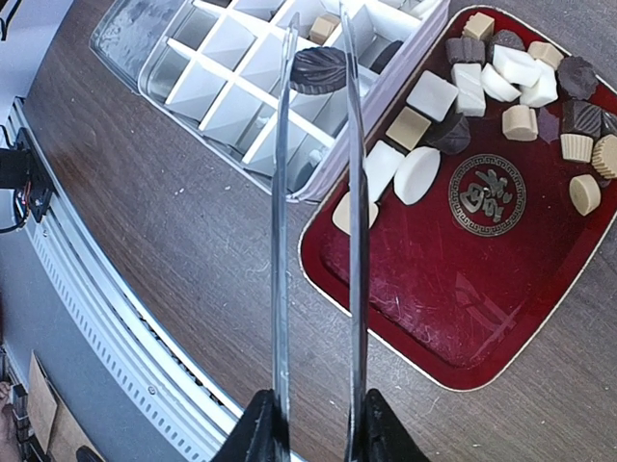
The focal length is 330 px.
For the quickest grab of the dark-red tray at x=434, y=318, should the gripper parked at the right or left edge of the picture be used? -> Right.
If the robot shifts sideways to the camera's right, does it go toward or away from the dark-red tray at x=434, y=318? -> Toward.
